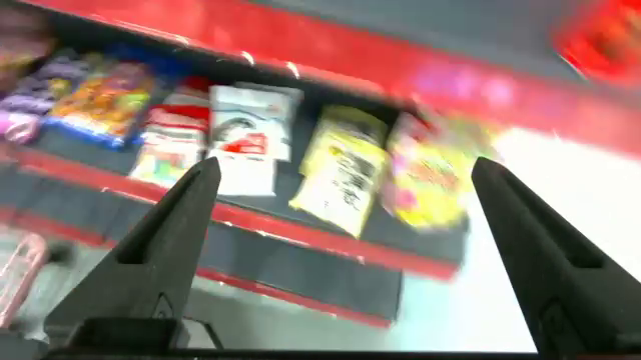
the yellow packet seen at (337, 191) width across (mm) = 126
